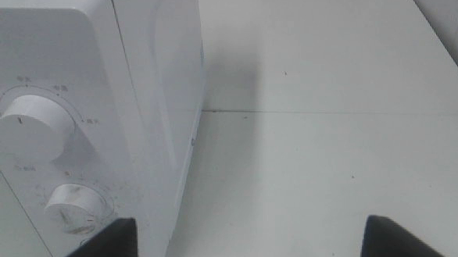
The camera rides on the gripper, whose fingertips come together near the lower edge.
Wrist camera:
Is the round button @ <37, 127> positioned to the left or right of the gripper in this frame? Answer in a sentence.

To reach the round button @ <37, 127>, the hand has to go left.

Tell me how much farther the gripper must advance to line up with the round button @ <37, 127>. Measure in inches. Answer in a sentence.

To be level with the round button @ <37, 127>, the gripper must still advance 4.3 in.

